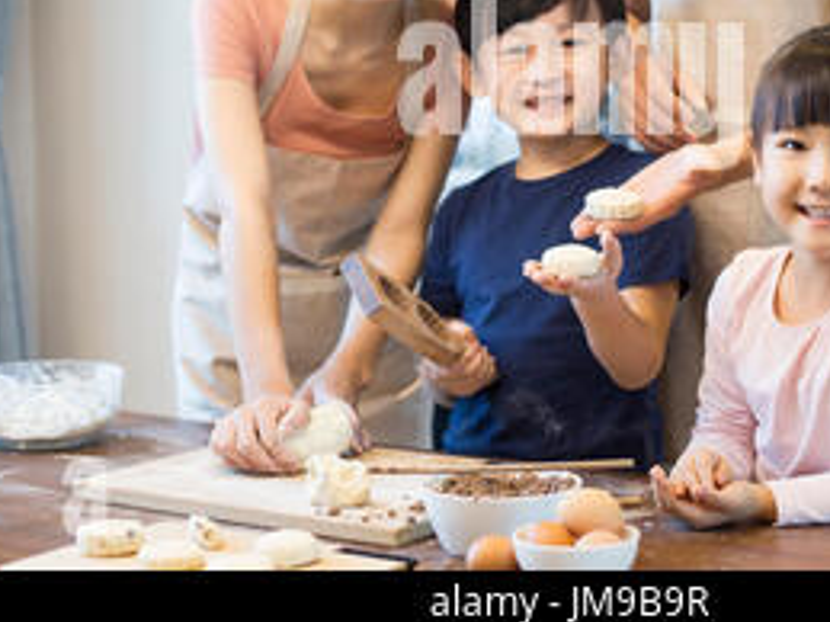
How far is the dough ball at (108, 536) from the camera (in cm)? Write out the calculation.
Endpoints: (74, 537), (144, 537)
Physical size: about 5.3 cm
Size in the image = 144 - 74 = 70 px
Focal length: about 1590 px
Distance from the camera = focal length * physical size / size in the image = 1590 * 5.3 / 70 = 120.4 cm
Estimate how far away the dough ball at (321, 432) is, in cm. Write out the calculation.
Endpoints: (288, 440), (356, 439)
Physical size: about 6.4 cm
Size in the image = sqrt((356 - 288)^2 + (440 - 439)^2) = 68 px
Distance from the camera = focal length * physical size / size in the image = 1590 * 6.4 / 68 = 149.6 cm
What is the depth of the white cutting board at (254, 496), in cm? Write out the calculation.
Endpoints: (76, 485), (431, 528)
Physical size: about 31.0 cm
Size in the image = sqrt((431 - 76)^2 + (528 - 485)^2) = 358 px
Distance from the camera = focal length * physical size / size in the image = 1590 * 31.0 / 358 = 137.7 cm
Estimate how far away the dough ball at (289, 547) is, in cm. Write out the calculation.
Endpoints: (254, 549), (324, 549)
Physical size: about 5.2 cm
Size in the image = 324 - 254 = 70 px
Distance from the camera = focal length * physical size / size in the image = 1590 * 5.2 / 70 = 118.1 cm
